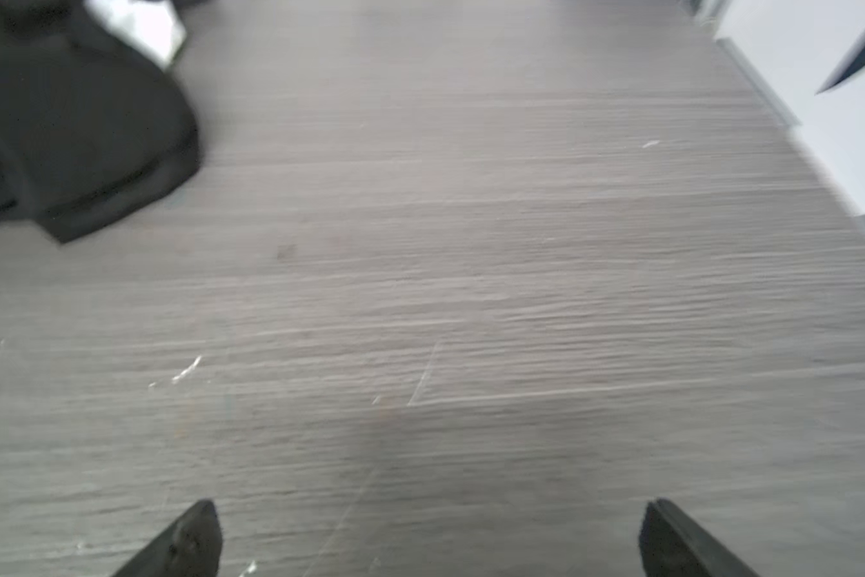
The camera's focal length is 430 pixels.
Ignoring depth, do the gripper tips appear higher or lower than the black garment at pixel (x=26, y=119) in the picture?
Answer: lower
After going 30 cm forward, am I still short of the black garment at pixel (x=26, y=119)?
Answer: no
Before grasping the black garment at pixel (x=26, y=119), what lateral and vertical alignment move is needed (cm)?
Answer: 17.1 cm to the left, 6.0 cm up
